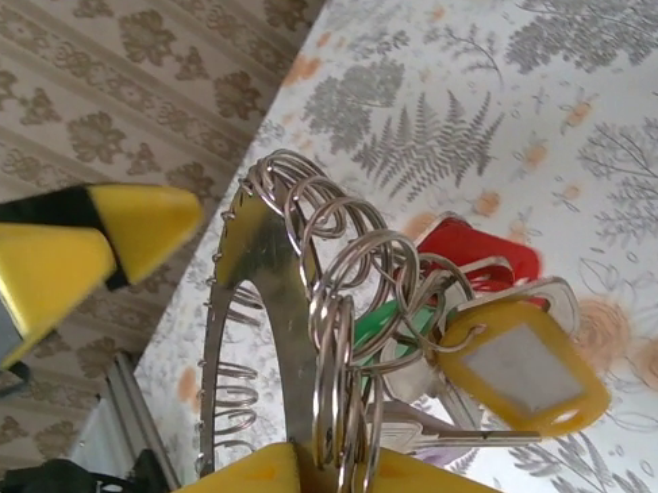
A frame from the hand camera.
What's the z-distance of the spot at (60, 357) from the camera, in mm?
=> I'd estimate 720 millimetres.
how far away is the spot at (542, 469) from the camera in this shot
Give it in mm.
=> 269 millimetres.
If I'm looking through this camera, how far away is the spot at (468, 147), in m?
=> I'd estimate 0.398 metres.
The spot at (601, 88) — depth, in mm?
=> About 332 millimetres.
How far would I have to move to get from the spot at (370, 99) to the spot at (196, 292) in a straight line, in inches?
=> Around 12.3 inches.
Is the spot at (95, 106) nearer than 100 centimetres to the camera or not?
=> yes
